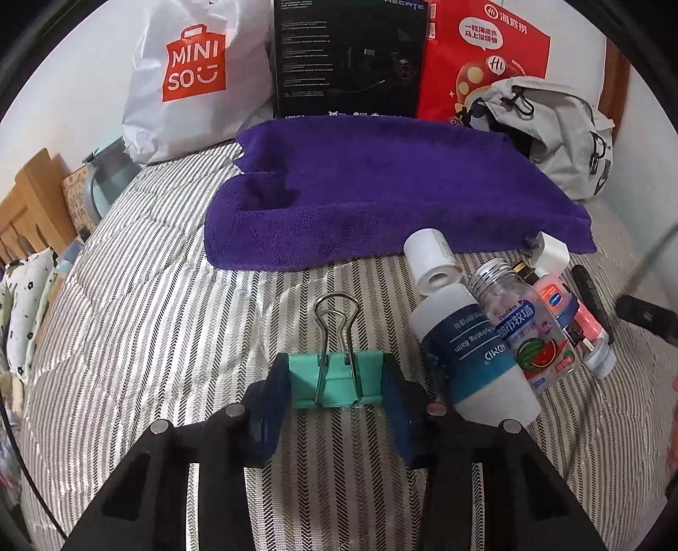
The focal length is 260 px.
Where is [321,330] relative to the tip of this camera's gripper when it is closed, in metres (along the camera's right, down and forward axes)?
(-0.007, -0.015, 0.007)

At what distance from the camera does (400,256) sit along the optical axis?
0.170 metres

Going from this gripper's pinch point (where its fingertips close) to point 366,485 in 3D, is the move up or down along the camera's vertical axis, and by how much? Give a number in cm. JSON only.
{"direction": "down", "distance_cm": 4.8}

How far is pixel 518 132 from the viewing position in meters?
0.259

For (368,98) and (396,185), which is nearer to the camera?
(396,185)

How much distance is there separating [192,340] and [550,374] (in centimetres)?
19.4

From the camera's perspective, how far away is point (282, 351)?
130mm

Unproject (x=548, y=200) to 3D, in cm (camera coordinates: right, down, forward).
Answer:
(24.6, -10.8, 21.1)

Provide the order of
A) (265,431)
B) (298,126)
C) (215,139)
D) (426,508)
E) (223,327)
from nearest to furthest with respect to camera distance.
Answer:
(426,508) → (265,431) → (223,327) → (298,126) → (215,139)

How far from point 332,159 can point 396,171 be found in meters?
0.069

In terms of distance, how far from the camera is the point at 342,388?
0.360ft

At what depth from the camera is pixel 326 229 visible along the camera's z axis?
0.146 meters

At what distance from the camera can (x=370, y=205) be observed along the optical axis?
0.468 feet

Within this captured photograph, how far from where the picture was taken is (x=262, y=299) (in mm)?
151

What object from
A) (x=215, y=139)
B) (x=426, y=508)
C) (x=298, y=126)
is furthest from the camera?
(x=215, y=139)

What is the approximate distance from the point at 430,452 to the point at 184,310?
0.153 metres

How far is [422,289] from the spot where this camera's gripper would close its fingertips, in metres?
0.065

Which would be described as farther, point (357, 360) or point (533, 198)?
point (533, 198)

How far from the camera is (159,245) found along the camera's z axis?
0.603ft

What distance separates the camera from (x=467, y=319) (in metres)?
0.102

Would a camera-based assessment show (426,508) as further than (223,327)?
No

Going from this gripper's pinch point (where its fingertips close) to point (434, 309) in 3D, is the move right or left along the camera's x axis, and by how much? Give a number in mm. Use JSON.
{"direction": "right", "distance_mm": 45}

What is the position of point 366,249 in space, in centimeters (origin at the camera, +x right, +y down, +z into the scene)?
(1.9, -2.7, 15.9)

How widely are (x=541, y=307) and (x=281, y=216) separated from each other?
0.150m

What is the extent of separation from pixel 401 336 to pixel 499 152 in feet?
1.041

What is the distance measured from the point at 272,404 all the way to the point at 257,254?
9.9cm

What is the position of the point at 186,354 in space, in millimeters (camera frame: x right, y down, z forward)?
(-84, 34, 128)
